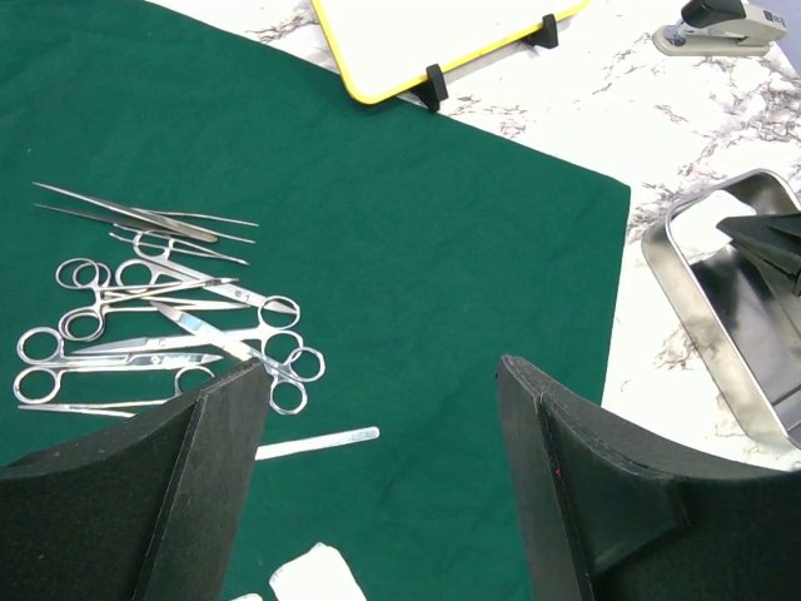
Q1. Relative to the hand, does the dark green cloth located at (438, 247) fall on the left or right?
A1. I'm going with right.

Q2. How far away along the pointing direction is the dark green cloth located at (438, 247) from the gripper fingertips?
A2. The dark green cloth located at (438, 247) is 230 millimetres ahead.

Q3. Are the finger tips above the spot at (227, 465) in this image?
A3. Yes.

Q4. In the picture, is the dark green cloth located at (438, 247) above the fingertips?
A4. Yes.

